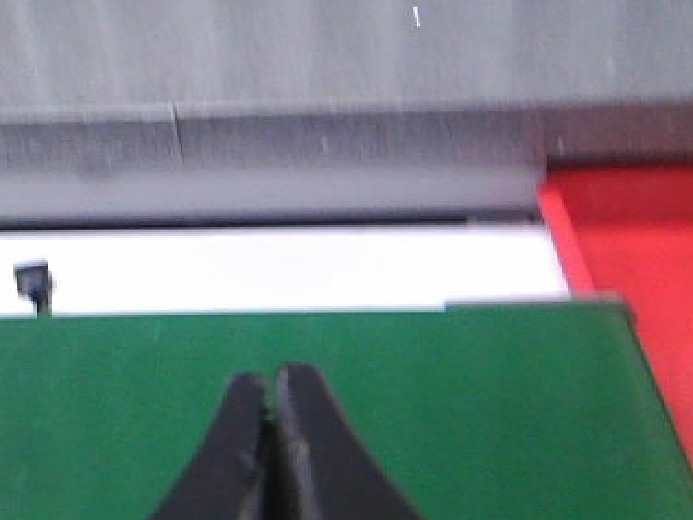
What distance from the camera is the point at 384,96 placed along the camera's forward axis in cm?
53.8

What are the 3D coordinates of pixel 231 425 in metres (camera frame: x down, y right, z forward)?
(0.017, -0.012, 0.097)

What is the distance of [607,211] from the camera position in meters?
0.574

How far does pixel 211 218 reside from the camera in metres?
0.605

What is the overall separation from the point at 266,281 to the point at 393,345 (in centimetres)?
17.9

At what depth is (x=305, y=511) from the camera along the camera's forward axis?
0.273 feet

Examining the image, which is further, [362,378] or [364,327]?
[364,327]

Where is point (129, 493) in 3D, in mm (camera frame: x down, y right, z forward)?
(83, -77, 326)

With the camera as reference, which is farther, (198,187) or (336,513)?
(198,187)

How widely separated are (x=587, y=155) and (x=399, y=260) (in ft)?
0.413

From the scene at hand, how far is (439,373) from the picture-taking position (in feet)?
1.218

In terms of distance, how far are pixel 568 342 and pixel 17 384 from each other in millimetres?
228

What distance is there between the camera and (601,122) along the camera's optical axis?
52.9cm

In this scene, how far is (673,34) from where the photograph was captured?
0.597 m

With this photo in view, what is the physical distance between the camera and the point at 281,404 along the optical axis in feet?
0.340

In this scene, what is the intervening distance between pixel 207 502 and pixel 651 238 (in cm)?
52.4

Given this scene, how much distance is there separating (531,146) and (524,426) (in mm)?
236

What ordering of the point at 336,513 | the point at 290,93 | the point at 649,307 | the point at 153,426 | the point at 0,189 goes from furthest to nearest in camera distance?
the point at 0,189 > the point at 290,93 > the point at 649,307 > the point at 153,426 > the point at 336,513

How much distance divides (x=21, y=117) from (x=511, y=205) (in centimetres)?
31.4

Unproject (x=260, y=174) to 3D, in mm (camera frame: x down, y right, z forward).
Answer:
(-55, -55, 581)

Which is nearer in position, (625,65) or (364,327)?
(364,327)

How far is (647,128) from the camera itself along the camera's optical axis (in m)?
0.530

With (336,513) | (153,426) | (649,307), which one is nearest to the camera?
(336,513)
